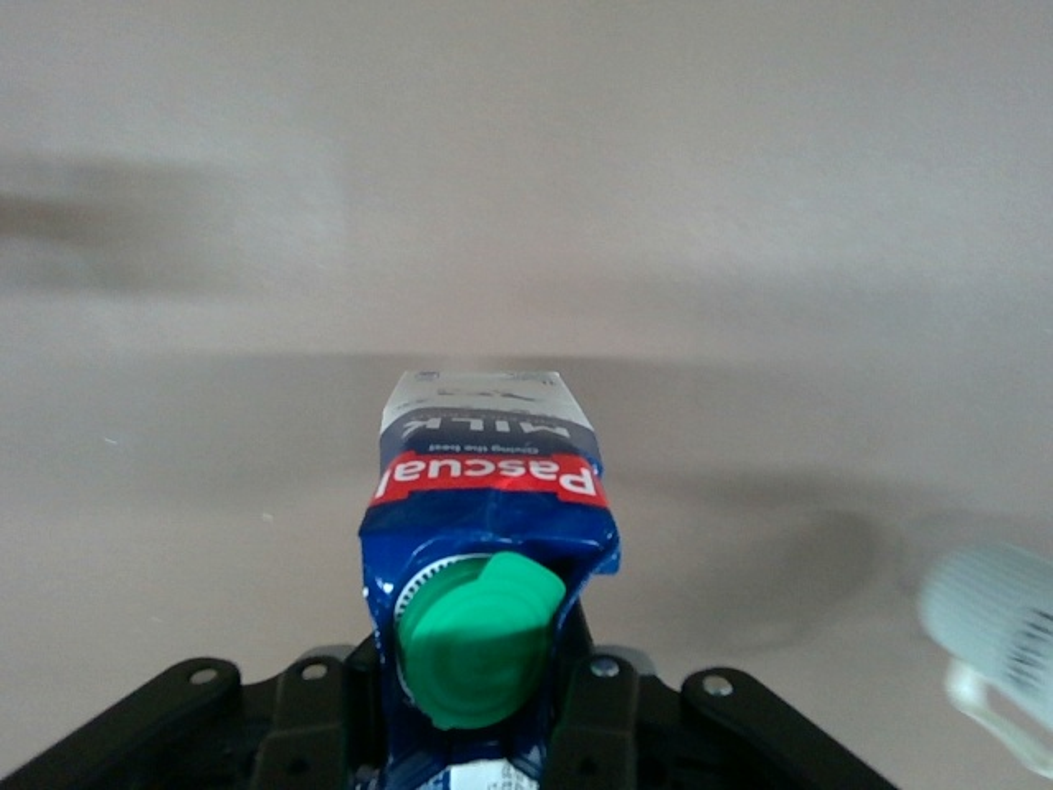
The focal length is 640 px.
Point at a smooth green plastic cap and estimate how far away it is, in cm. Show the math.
Pixel: (473, 626)
Endpoints: (448, 727), (496, 554)
Size in the image = sqrt((496 - 448)^2 + (727 - 554)^2) = 180 px
Physical size: about 3.1 cm
Depth = focal length * physical size / size in the image = 640 * 3.1 / 180 = 11.0 cm
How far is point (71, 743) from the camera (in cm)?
8.6
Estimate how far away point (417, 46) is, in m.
0.356
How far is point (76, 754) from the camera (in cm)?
8.4
